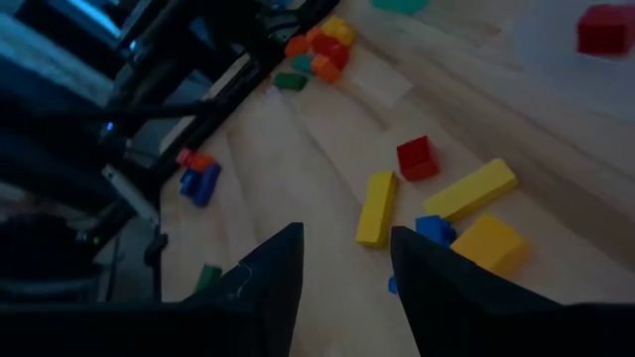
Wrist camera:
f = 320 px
I want to know how far the red cube @ (607, 21) is from the chunky yellow block @ (490, 181). Answer in a sentence.
Answer:
In the real scene, the red cube @ (607, 21) and the chunky yellow block @ (490, 181) are separated by 5.7 inches, point to point.
What's the range from the camera to the chunky yellow block @ (490, 181)? Answer in a sentence.
Answer:
The distance between the camera and the chunky yellow block @ (490, 181) comes out to 10.1 inches.
Judging by the image, how wide do you think the small red block @ (415, 153) is? Answer in a sentence.
Answer:
Side to side, the width of the small red block @ (415, 153) is about 1.2 inches.
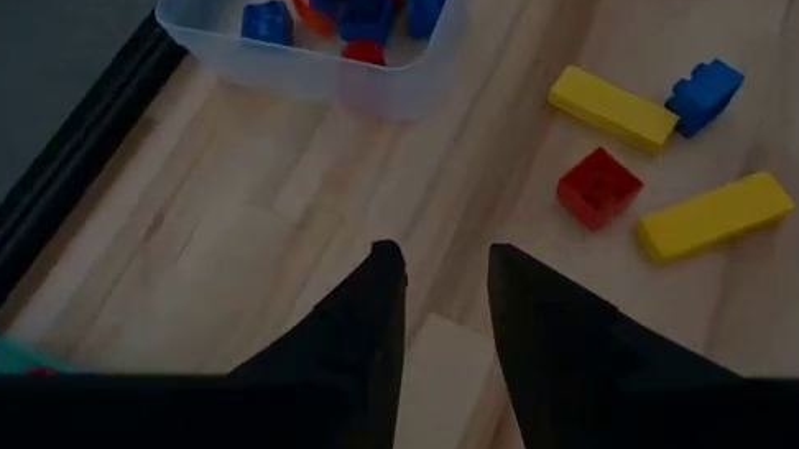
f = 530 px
I want to know how far the red block @ (600, 188) is from the blue block @ (702, 94). Answer in a sentence.
Answer:
In the real scene, the red block @ (600, 188) and the blue block @ (702, 94) are separated by 3.1 inches, point to point.
What's the range from the camera to the red block @ (600, 188)? Answer in a sentence.
Answer:
The distance between the camera and the red block @ (600, 188) comes out to 11.3 inches.
Judging by the image, how wide do you think the red block @ (600, 188) is? Answer in a sentence.
Answer:
Side to side, the width of the red block @ (600, 188) is about 1.5 inches.
